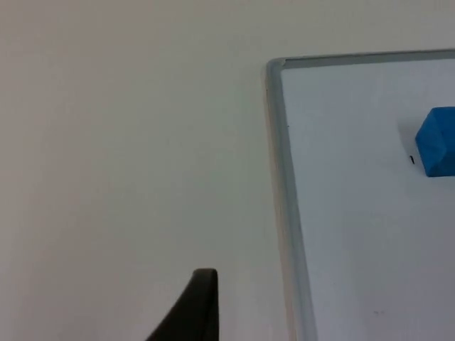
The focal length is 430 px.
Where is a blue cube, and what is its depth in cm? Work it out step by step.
Pixel: (438, 141)
Edges: (435, 107), (435, 176)
Apparent span = 176 - 107 = 69 px
Actual span ≈ 6.8 cm
Depth = focal length · actual span / apparent span = 430 · 6.8 / 69 = 42.4 cm
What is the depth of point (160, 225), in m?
0.412
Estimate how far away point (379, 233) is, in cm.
40.7
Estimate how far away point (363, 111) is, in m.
0.480
